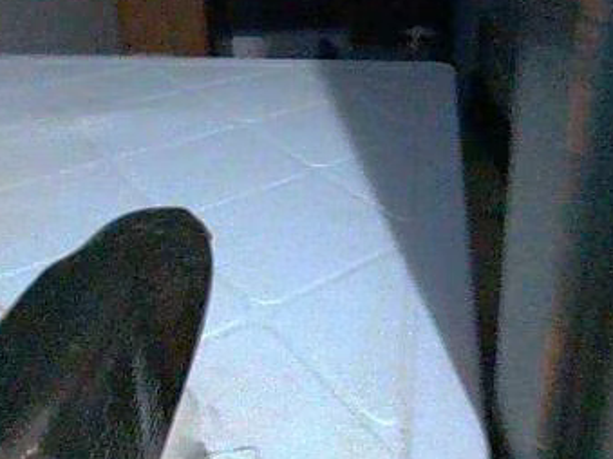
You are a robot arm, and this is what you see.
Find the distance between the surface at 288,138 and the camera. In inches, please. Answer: The depth is 20.7 inches.
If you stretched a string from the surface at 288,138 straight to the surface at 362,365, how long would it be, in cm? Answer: Just about 27.0 centimetres.
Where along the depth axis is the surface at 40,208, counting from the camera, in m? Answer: Its depth is about 0.436 metres.
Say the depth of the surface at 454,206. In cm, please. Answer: Depth: 41.2 centimetres.
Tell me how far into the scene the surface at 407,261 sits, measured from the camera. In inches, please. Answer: The depth is 14.1 inches.
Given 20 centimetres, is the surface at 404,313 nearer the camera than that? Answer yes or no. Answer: no
